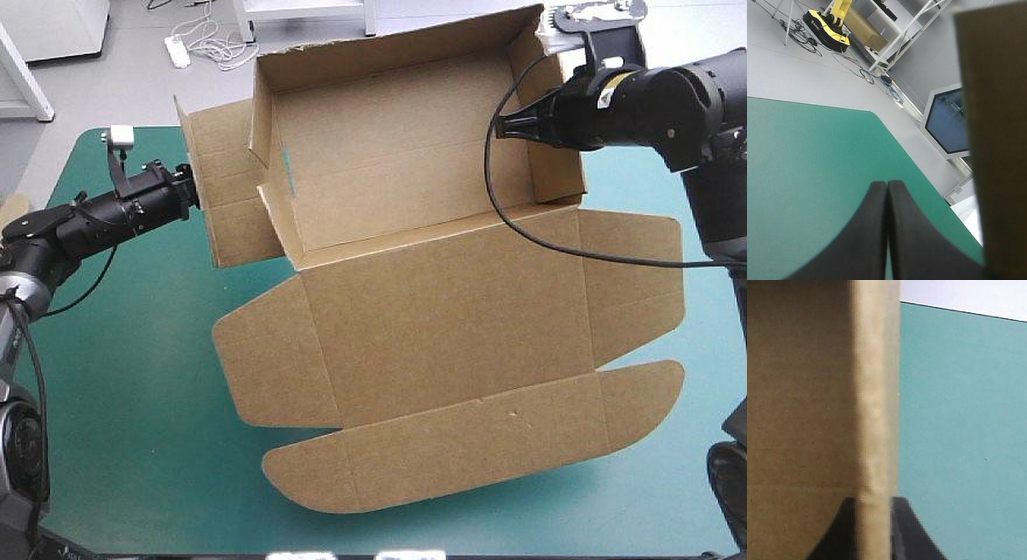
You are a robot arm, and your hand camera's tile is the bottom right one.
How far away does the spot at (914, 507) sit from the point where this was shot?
48.2 cm
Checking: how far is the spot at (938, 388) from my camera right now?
54.3 cm
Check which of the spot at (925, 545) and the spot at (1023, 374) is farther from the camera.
the spot at (1023, 374)
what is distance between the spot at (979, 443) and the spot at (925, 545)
42.9 cm
